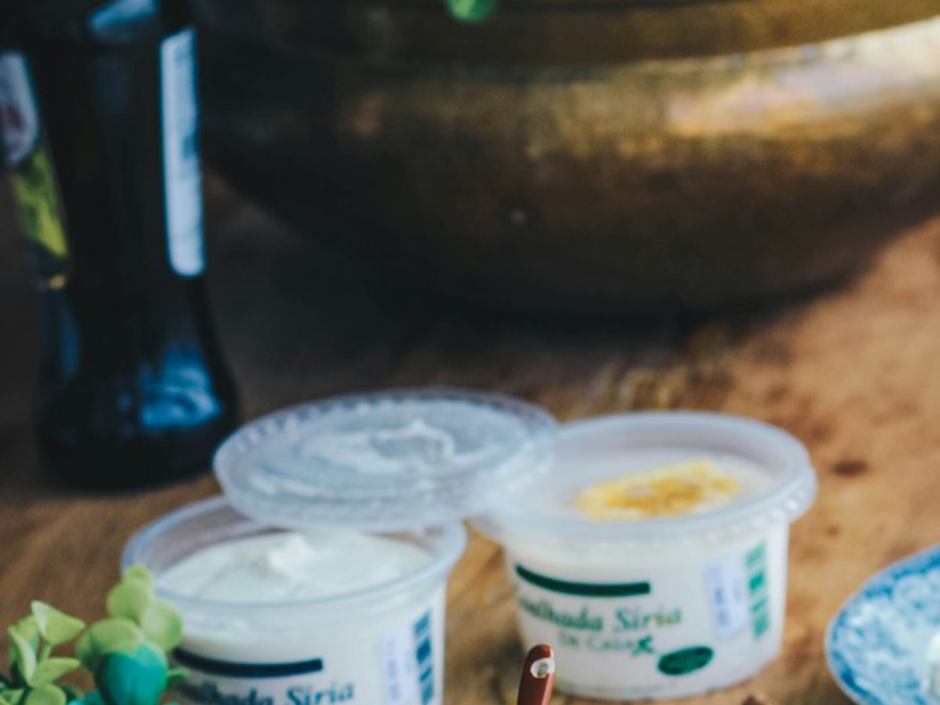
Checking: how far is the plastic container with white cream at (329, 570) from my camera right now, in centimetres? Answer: 114.1cm.
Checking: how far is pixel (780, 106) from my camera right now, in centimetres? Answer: 132.6cm.
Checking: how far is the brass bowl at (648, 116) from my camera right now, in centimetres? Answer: 131.5cm.
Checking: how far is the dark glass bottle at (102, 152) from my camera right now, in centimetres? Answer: 126.5cm.
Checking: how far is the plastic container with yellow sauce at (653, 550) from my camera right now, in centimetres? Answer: 113.8cm.
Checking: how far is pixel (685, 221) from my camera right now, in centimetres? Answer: 134.9cm.
